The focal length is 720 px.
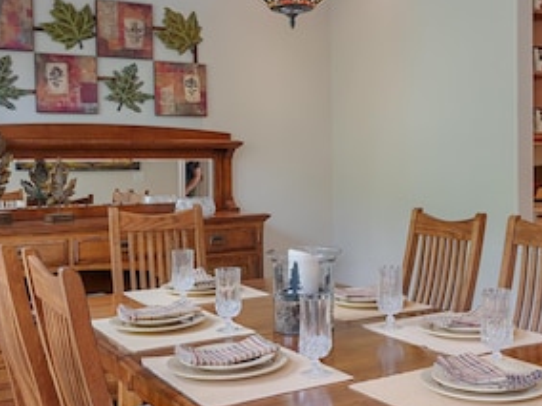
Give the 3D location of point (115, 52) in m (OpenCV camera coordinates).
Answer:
(-0.84, -0.83, 4.05)

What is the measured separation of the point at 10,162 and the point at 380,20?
2.20 m

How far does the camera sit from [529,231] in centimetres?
242

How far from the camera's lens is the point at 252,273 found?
4.03 meters

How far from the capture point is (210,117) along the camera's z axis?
171 inches

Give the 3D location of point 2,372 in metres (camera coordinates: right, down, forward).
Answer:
(-1.20, 0.76, 3.41)

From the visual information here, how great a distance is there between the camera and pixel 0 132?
12.2 ft

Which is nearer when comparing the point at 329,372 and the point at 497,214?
the point at 329,372

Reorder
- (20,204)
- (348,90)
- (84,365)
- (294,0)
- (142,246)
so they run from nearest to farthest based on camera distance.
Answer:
(84,365), (294,0), (142,246), (20,204), (348,90)

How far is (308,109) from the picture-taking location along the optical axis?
466 cm

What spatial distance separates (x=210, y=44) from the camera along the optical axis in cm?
434

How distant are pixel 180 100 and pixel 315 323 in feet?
9.17

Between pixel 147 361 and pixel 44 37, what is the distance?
2531mm

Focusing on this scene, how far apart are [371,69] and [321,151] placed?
0.65 m

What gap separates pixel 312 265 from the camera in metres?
2.04

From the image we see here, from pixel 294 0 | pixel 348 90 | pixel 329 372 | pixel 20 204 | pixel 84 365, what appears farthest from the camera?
pixel 348 90

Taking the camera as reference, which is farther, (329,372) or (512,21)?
(512,21)

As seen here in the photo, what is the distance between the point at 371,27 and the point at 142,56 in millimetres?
1366

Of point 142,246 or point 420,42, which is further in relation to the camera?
point 420,42

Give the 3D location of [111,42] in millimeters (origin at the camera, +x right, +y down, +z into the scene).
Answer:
(-860, -878, 4040)

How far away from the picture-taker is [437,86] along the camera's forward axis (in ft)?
12.6

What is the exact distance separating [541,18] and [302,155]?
1.66 m

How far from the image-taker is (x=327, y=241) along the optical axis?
4757 mm
